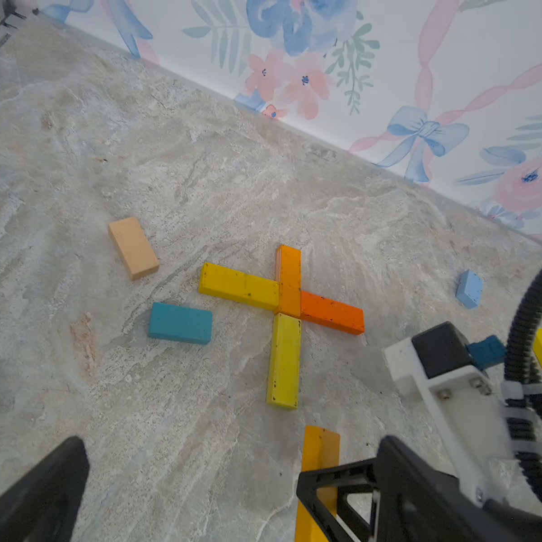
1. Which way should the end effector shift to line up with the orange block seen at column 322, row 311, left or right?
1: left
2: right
2
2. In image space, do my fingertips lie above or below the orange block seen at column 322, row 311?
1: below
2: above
1
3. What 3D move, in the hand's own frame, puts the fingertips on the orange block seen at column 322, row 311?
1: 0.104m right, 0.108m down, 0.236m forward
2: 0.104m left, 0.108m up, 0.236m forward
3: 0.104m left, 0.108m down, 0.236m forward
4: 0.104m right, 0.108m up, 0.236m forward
1
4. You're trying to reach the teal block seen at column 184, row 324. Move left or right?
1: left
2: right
1
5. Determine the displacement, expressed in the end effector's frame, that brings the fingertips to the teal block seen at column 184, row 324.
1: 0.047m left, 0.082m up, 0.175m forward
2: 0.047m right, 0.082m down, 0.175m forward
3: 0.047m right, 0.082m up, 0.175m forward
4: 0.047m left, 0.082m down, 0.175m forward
4
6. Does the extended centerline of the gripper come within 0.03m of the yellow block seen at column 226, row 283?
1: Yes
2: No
2
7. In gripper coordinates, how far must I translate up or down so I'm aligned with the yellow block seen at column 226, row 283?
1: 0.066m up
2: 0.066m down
2
